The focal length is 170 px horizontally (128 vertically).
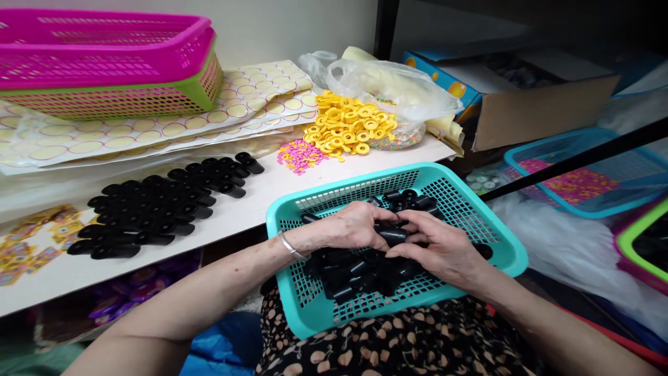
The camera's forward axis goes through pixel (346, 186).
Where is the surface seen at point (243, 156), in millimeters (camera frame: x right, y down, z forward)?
(-222, -87, 360)

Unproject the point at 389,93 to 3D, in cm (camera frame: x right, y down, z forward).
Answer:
(11.0, -31.1, 42.1)

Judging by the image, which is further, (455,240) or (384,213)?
(384,213)

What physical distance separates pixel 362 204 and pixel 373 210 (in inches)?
0.64

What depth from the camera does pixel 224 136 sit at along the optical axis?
13.68 inches

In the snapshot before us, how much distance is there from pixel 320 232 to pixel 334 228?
0.66 inches

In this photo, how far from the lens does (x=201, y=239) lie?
0.991 feet

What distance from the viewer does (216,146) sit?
0.366m

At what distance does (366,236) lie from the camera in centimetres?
19.2

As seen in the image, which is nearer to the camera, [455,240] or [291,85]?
[455,240]

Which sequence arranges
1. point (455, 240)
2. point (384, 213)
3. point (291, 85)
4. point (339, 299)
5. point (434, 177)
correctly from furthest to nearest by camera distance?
point (291, 85)
point (434, 177)
point (339, 299)
point (384, 213)
point (455, 240)

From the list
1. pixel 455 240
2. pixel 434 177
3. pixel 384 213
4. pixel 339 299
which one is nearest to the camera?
pixel 455 240

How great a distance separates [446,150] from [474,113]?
5.83 inches

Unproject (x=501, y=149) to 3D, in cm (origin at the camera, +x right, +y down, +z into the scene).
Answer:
(46.8, -14.6, 49.9)

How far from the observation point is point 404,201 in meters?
0.348

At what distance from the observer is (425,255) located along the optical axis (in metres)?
0.191

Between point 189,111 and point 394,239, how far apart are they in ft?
1.593

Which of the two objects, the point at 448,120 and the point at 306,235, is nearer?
the point at 306,235

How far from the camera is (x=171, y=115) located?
330 millimetres

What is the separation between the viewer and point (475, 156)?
54.3 cm

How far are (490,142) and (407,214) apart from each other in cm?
40.5

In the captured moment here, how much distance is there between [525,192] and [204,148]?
0.836 m

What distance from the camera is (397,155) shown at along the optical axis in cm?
39.4
